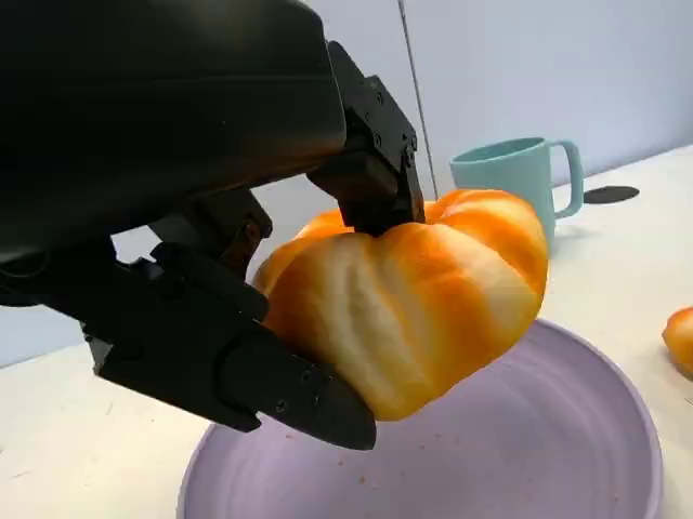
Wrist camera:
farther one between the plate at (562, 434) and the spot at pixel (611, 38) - the spot at pixel (611, 38)
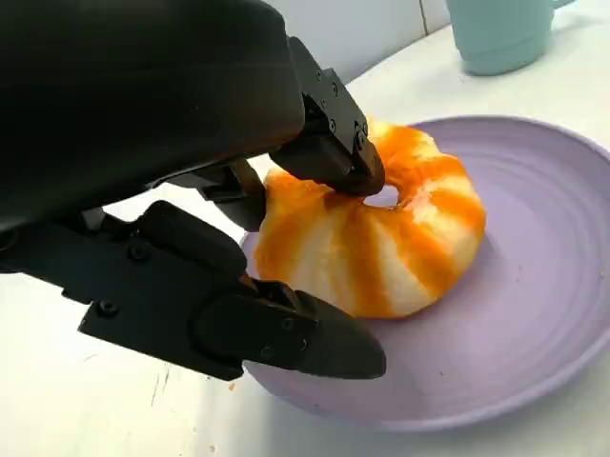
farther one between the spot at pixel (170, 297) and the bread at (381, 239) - the bread at (381, 239)
